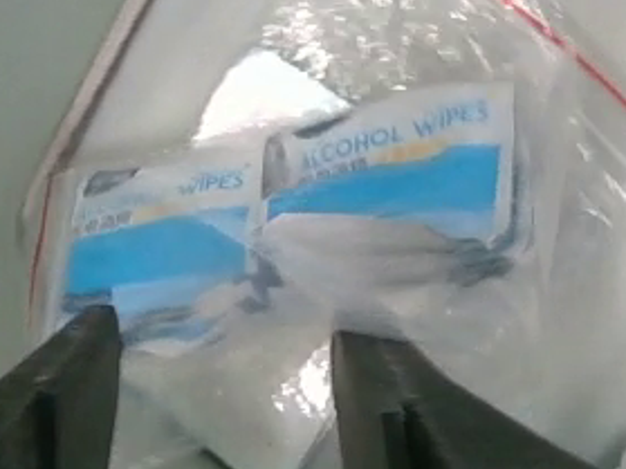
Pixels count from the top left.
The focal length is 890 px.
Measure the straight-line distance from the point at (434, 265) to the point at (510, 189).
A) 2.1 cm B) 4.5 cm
A
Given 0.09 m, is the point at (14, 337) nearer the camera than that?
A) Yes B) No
B
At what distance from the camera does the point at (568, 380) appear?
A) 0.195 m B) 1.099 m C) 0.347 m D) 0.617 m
A
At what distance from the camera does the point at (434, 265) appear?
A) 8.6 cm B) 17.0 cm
B
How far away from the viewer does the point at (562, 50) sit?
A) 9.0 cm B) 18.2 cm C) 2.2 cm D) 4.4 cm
B
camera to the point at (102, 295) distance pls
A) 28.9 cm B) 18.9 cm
B
